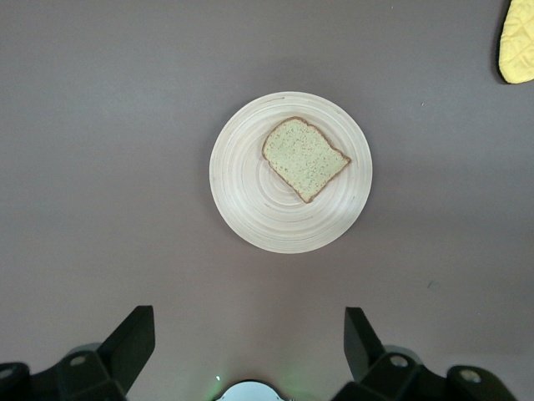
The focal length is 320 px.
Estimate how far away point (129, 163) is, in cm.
63.1
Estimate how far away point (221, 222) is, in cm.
66.4
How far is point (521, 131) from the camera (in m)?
0.63
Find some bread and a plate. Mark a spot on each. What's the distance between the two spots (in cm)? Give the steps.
Bread: pixel (297, 150), depth ≈ 59.6 cm
Plate: pixel (259, 205), depth ≈ 63.7 cm
Offset in the image plane ≈ 12.3 cm
Depth offset = 63.7 - 59.6 = 4.1 cm
Total distance = √(offset in the image plane² + depth offset²) = √(12.3² + 4.1²) = 13.0 cm
